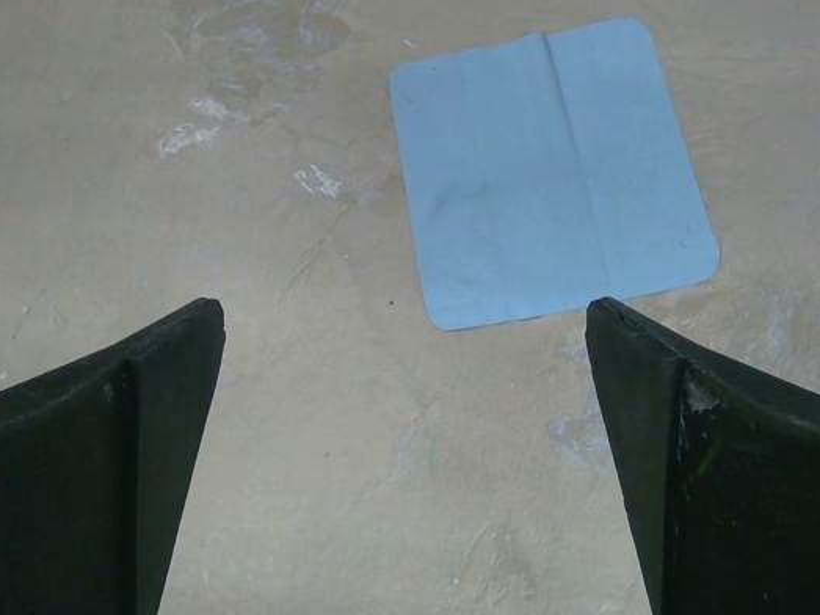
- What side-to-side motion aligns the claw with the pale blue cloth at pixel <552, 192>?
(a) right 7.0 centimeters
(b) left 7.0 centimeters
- a
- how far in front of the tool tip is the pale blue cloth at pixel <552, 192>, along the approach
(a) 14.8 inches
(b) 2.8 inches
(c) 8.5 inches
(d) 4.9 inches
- d
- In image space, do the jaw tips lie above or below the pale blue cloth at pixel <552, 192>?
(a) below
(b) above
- a
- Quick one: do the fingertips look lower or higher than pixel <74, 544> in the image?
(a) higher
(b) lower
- a
